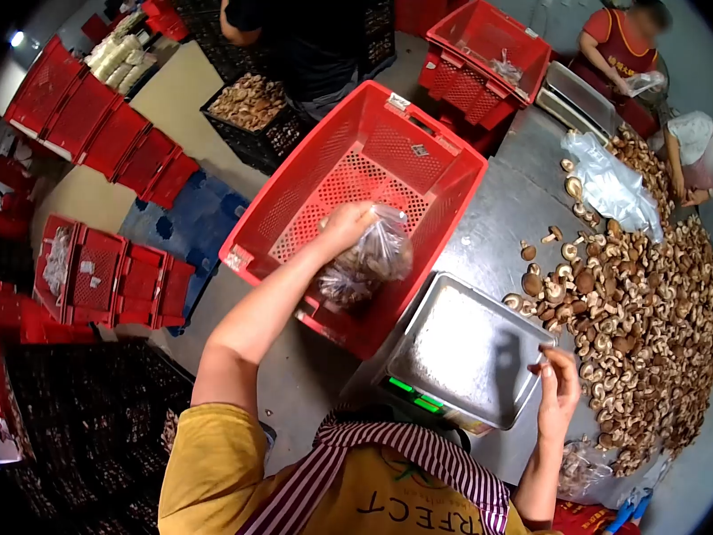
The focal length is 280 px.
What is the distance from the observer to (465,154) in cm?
67.2

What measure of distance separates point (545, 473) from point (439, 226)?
0.644m

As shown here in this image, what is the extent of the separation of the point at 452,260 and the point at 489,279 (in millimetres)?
110

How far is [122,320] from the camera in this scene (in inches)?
36.39

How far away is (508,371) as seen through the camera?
0.505 metres

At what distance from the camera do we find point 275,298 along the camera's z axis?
0.389 metres

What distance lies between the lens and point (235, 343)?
33.0 centimetres

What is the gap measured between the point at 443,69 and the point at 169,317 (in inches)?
72.31

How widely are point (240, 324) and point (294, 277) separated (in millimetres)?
109

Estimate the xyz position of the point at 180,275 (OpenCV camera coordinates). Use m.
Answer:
(-1.070, 0.049, 1.413)

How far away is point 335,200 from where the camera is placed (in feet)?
3.115

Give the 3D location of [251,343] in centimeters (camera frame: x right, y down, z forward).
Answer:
(-14.9, 10.6, 35.7)

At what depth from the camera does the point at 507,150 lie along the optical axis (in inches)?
27.51

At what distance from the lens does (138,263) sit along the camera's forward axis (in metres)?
1.009

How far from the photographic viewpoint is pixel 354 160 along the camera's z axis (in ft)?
3.113

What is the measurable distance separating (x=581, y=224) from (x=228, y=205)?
1.785 meters

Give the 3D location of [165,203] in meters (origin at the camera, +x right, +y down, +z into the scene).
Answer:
(-1.373, -0.454, 1.583)

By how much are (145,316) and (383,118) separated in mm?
1420
